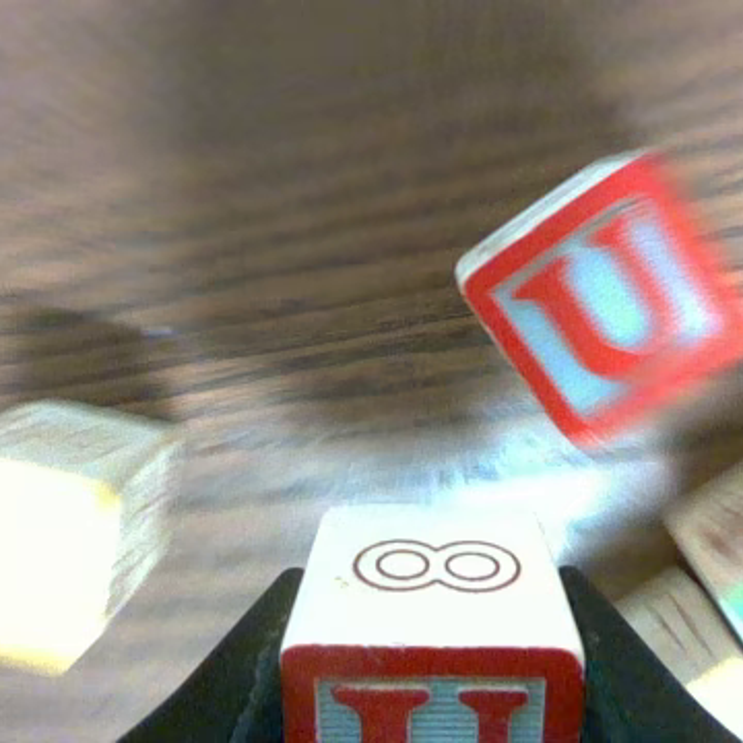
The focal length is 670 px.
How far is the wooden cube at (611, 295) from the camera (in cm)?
8.8
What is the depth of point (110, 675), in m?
0.143
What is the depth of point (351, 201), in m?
0.119
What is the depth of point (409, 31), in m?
0.112
